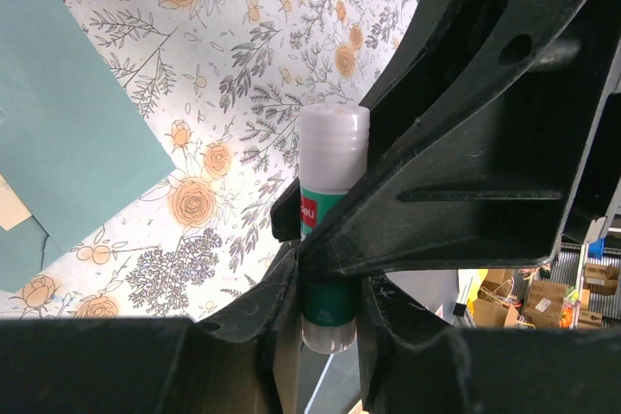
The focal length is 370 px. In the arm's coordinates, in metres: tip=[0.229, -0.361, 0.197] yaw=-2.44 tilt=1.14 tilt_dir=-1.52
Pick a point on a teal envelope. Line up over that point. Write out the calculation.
Teal envelope: pixel (59, 131)
Going straight down, the gripper lands at: (121, 226)
Error right in the image ≈ -0.036 m
Error up in the image ≈ 0.062 m
Image right, in the arm's axes = (cos(yaw), sin(yaw)) = (cos(-2.44), sin(-2.44)) = (-0.764, -0.645)
Image up, in the arm's axes = (-sin(yaw), cos(yaw)) = (0.645, -0.764)
Move = error right × image right + error up × image up = -0.036 × (-0.764, -0.645) + 0.062 × (0.645, -0.764) = (0.067, -0.024) m
New position = tip + move = (0.229, -0.361) + (0.067, -0.024) = (0.296, -0.385) m
Length of the move = √(0.067² + (-0.024)²) = 0.071 m
Lined up to begin with (within 0.02 m)? 0.071 ≥ 0.02, so no
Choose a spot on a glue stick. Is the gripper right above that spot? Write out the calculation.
Glue stick: pixel (334, 124)
Going straight down, the gripper lands at: (121, 226)
Error right in the image ≈ -0.039 m, ignoring height (the point only appears right of the landing spot because of the viewpoint)
Error up in the image ≈ 0.044 m
Image right, in the arm's axes = (cos(yaw), sin(yaw)) = (cos(-2.44), sin(-2.44)) = (-0.764, -0.645)
Image up, in the arm's axes = (-sin(yaw), cos(yaw)) = (0.645, -0.764)
Move = error right × image right + error up × image up = -0.039 × (-0.764, -0.645) + 0.044 × (0.645, -0.764) = (0.058, -0.008) m
New position = tip + move = (0.229, -0.361) + (0.058, -0.008) = (0.287, -0.369) m
Length of the move = √(0.058² + (-0.008)²) = 0.059 m
Lined up (within 0.02 m)? 0.059 ≥ 0.02, so no
